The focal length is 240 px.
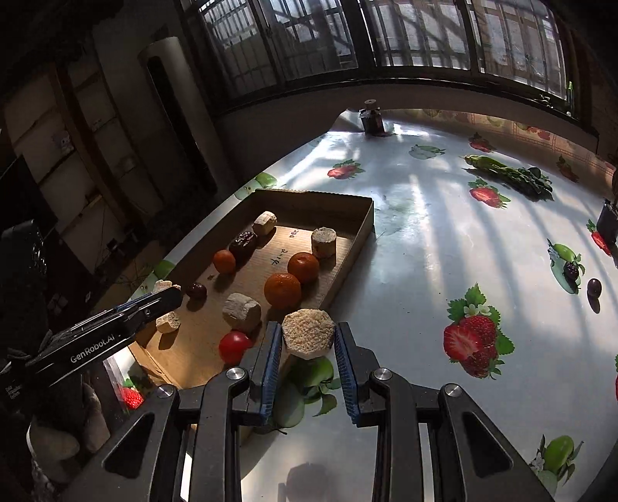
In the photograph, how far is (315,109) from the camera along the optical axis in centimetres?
122.1

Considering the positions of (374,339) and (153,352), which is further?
(153,352)

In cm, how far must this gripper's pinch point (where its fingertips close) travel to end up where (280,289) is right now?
9.4

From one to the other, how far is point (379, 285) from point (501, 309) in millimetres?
133

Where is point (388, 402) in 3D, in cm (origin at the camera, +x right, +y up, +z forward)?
(2.7, -4.3, 6.3)

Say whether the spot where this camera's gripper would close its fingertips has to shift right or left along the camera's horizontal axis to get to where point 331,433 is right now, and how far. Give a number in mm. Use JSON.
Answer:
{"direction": "right", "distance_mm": 19}

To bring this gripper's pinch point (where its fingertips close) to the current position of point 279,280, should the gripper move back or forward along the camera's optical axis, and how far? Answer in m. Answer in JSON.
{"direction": "forward", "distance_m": 0.093}

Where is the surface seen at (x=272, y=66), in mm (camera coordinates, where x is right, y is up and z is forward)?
(-229, 1381, 1187)

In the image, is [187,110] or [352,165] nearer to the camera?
[352,165]

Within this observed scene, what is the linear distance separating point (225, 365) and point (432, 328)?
0.20 meters

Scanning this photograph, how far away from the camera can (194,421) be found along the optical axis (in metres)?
0.06

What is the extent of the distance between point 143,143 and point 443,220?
6.555ft

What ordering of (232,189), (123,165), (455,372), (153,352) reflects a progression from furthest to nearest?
(232,189)
(123,165)
(153,352)
(455,372)

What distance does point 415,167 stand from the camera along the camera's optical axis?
37.6 centimetres

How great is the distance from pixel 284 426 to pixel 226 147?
216.8cm

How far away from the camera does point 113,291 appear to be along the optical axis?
1223 mm

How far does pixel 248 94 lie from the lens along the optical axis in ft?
4.94

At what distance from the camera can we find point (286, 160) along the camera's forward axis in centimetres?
47.8

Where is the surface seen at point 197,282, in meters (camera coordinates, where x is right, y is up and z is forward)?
(-0.149, -0.021, 0.305)

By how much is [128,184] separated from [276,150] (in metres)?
1.21

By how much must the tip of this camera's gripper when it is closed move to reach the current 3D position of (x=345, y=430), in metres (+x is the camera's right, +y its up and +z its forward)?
(0.029, -0.087, 0.017)

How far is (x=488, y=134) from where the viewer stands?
395mm

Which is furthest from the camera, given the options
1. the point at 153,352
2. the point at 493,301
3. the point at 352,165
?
the point at 352,165

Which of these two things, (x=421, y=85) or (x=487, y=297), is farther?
(x=421, y=85)

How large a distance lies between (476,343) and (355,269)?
0.15 meters

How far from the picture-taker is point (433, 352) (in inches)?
6.64

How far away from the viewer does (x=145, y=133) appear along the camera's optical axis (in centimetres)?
130.7
